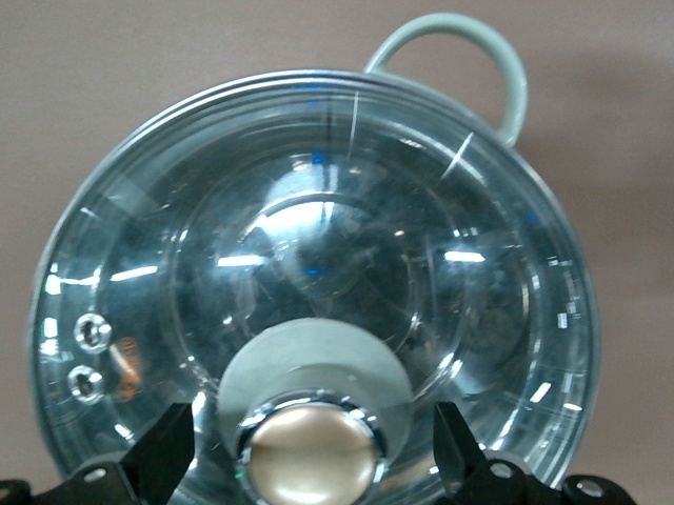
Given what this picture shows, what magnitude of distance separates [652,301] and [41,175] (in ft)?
1.556

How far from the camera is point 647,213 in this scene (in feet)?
1.018

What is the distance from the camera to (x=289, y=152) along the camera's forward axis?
0.588ft

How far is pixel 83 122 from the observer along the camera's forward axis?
0.280 metres

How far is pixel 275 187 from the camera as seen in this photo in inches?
7.59

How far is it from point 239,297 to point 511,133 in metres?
0.149

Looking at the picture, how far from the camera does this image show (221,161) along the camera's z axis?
17.4cm

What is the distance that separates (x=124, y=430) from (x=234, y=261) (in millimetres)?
97

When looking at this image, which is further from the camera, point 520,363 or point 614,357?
point 614,357

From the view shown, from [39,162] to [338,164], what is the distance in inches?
9.18

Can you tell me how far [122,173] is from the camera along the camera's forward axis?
0.523ft

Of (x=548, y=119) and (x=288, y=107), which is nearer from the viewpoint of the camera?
(x=288, y=107)

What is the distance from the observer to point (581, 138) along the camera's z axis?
0.971ft

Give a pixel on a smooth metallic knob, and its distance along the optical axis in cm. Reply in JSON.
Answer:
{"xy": [312, 453], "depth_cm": 12.2}

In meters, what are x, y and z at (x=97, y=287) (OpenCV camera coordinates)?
(-0.106, 0.013, 0.177)

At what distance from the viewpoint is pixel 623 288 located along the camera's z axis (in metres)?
0.323

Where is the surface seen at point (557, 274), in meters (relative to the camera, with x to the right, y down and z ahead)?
(0.093, 0.007, 0.173)

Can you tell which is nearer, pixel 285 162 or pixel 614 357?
pixel 285 162
